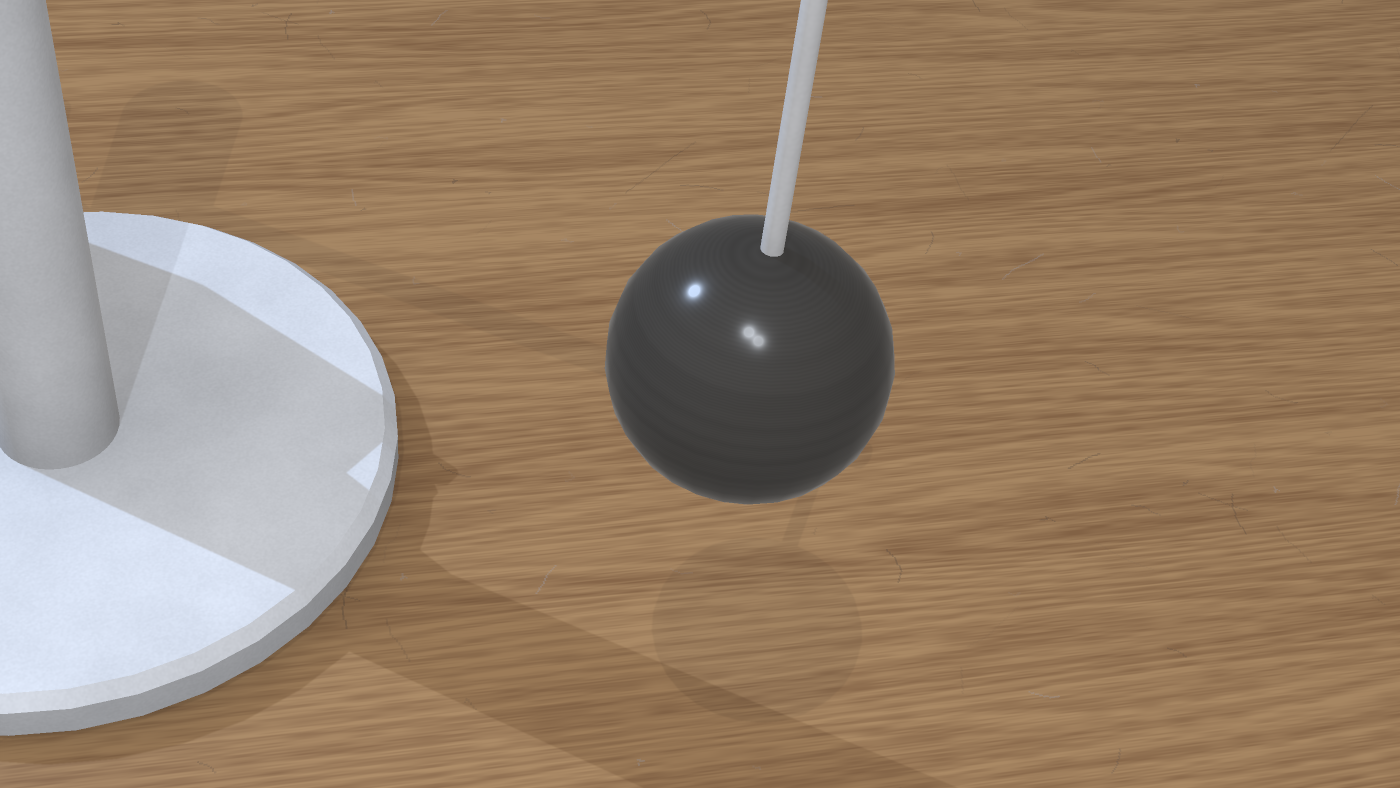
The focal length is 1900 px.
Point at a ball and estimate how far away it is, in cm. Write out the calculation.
Pixel: (749, 361)
Edges: (750, 214), (750, 503)
Apparent span = 503 - 214 = 289 px
Real span: about 4.1 cm
Depth = focal length * real span / apparent span = 1900 * 4.1 / 289 = 27.0 cm
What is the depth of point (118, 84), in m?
0.556
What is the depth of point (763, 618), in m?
0.445
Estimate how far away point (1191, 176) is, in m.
0.576
